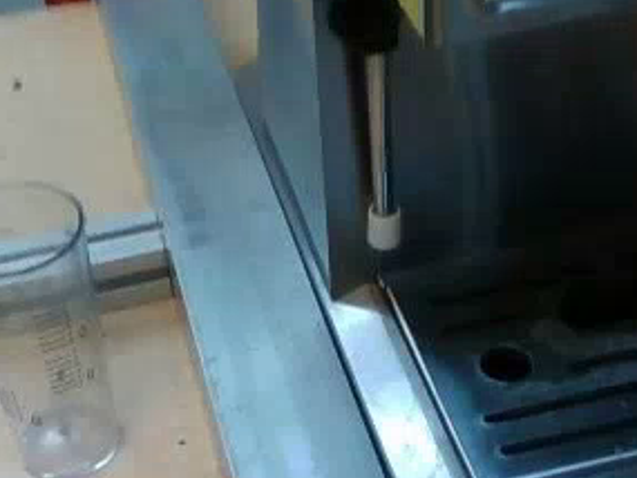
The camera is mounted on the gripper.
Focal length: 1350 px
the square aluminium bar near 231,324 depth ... 519 mm.
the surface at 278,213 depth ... 571 mm.
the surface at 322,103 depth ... 475 mm.
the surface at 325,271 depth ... 525 mm.
